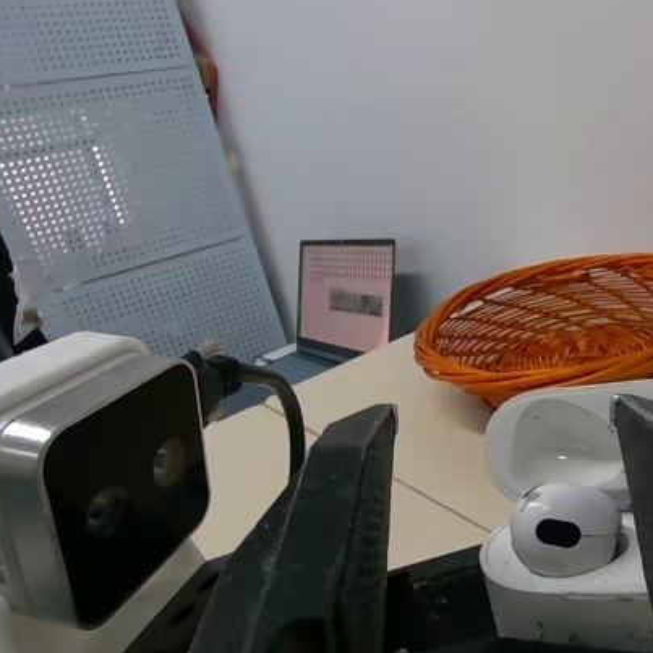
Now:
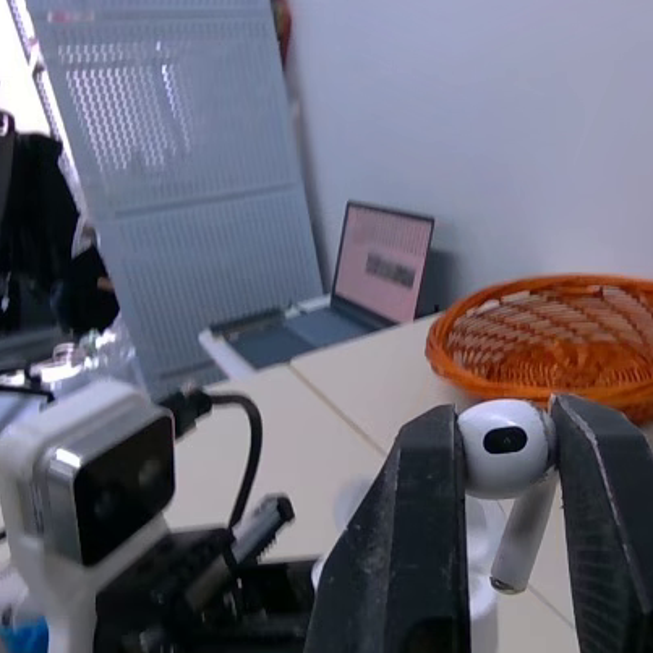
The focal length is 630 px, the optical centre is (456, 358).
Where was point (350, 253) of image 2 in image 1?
[311, 293]
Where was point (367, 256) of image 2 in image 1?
[328, 293]
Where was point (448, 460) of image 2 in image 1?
on the gripper
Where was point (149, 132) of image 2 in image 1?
[82, 200]
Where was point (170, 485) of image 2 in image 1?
moved
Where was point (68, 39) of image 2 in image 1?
out of view
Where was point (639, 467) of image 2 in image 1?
on the gripper
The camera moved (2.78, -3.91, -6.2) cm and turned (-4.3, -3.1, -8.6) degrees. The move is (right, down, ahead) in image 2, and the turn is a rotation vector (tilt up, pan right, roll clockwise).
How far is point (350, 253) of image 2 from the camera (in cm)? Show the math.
In image 1: (311, 293)
Lens distortion: small
Without the rotation = (311, 293) rotated by (4.3, 3.1, 8.6) degrees = (360, 227)
Shift in y = 227 - 253 = -26 px
Pixels from centre = 227 - 358 = -131 px
Depth = (focal length × move down - pixels from centre × move ahead) / shift = (630 × (-3.91) - (-131) × (-6.2)) / (-26) = (-2463.3 - 812.2) / (-26) = -3275.5 / (-26) = 126.0 cm
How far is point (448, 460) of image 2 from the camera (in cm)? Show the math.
In image 1: it moves with the camera, so can't triangulate
Estimated depth ≈ 7.8 cm
